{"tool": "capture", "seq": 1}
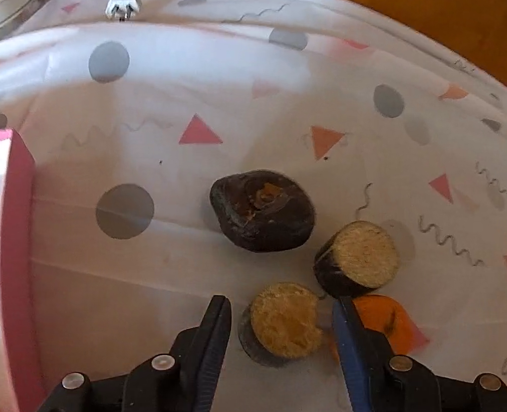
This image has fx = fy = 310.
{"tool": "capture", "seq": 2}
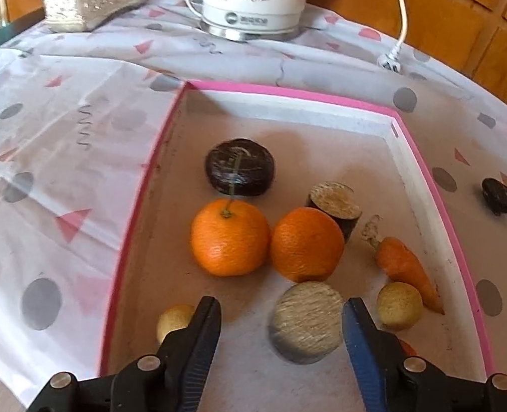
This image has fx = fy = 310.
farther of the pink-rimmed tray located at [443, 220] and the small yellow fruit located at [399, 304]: the pink-rimmed tray
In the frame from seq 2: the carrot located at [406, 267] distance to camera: 6 inches
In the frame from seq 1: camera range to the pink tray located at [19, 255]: 4 inches
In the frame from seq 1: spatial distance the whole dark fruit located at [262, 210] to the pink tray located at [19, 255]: 5 inches
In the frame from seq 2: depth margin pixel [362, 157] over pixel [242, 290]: 3 inches
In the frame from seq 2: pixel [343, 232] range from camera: 7 inches
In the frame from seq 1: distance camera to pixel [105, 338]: 5 inches
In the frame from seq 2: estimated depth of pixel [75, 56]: 12 inches
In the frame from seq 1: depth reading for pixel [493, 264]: 7 inches
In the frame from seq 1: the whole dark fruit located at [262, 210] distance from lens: 5 inches
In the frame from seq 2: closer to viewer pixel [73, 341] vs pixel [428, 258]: pixel [73, 341]
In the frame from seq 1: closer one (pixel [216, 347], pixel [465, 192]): pixel [216, 347]
